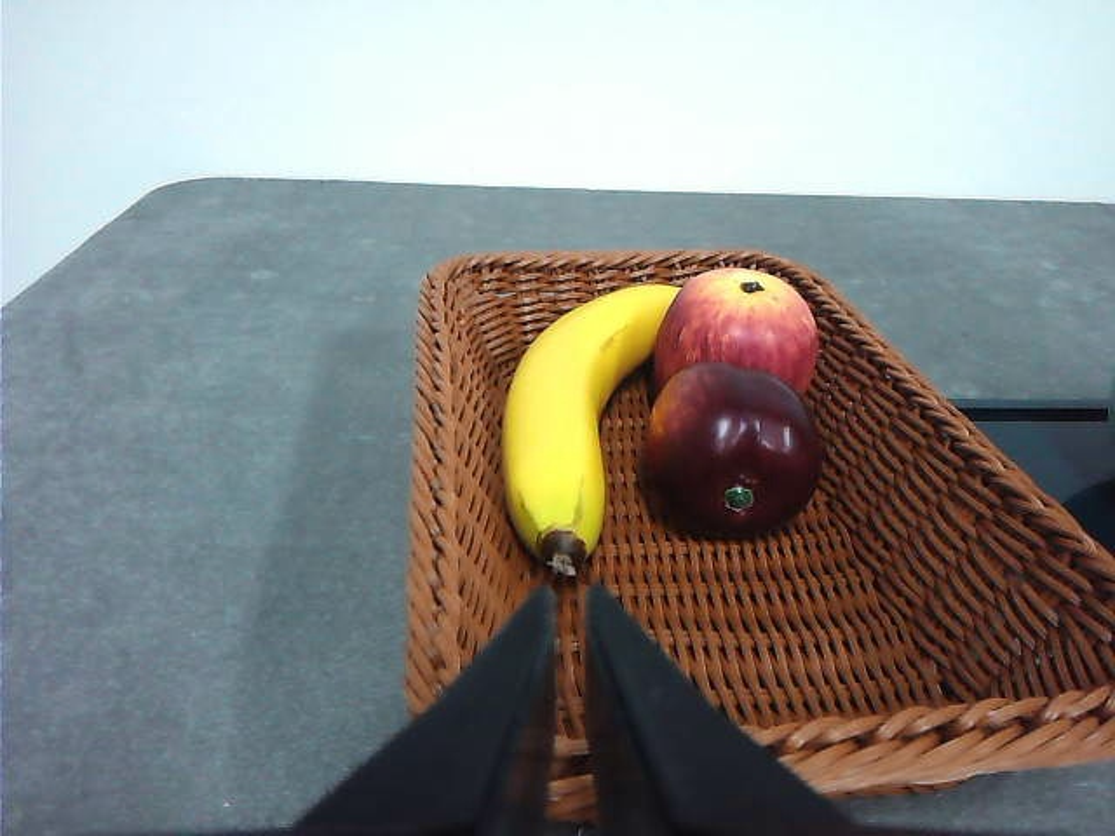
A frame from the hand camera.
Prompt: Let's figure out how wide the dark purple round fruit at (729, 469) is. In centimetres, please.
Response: 6 centimetres.

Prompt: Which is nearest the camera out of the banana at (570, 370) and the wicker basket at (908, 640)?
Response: The wicker basket.

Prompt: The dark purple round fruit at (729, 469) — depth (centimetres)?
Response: 28 centimetres.

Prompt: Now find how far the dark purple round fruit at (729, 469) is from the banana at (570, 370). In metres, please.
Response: 0.08 metres.

